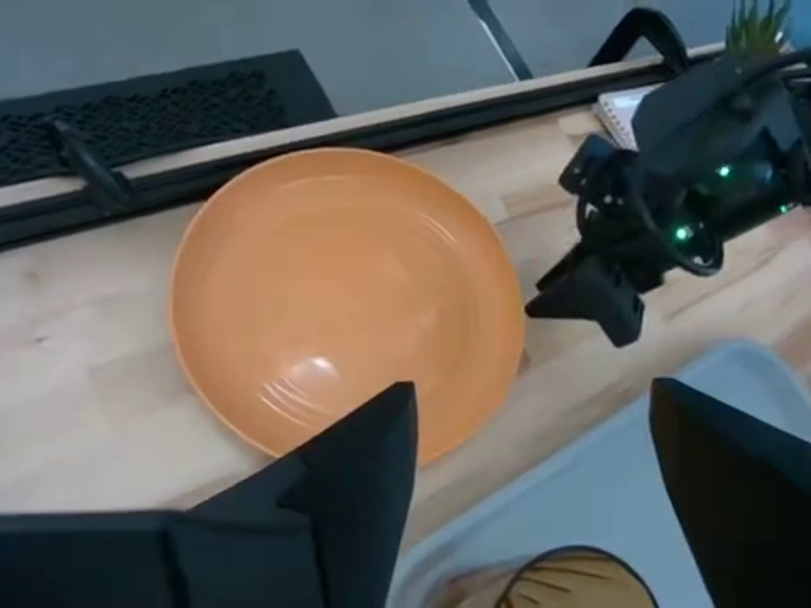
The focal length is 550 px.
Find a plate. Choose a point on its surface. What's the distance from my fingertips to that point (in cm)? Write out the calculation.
Where the fingertips would meet: at (534, 405), depth ~ 11.0 cm
Plate: at (345, 286), depth ~ 42.6 cm
Forward = object depth - fingertip depth = 42.6 - 11.0 = 31.6 cm
Right of the fingertips ~ -11.8 cm
Down from the fingertips ~ -3.8 cm
Straight-line distance = sqrt(forward**2 + right**2 + down**2) = sqrt(31.6**2 + (-11.8)**2 + (-3.8)**2) = 33.9 cm
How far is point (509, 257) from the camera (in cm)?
49.2
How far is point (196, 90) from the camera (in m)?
0.74
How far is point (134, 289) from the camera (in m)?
0.37
